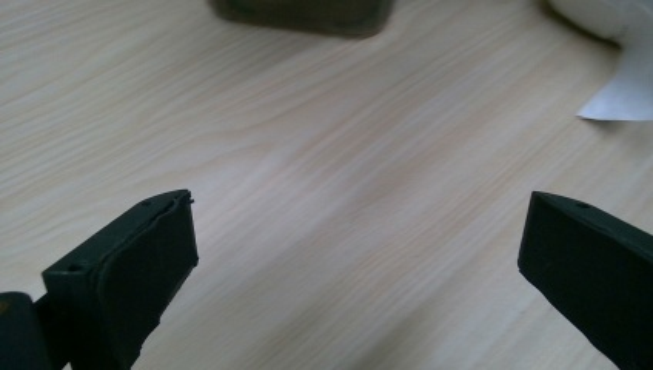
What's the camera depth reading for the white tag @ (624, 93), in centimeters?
18.9 centimetres.
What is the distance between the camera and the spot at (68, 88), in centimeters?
19.3 centimetres.
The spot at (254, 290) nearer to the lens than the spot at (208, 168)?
Yep.
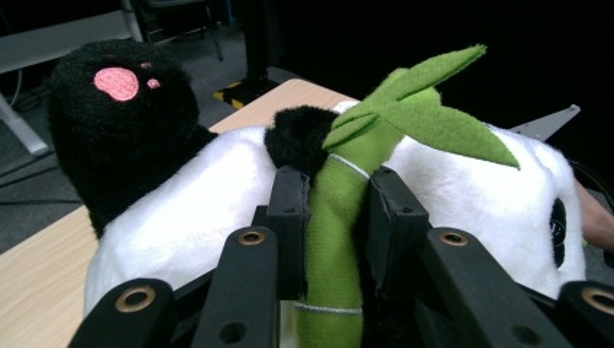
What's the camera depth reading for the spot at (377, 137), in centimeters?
10.1 centimetres.
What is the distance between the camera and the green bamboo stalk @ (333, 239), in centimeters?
8.9 centimetres.
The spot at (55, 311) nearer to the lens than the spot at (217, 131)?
Yep.
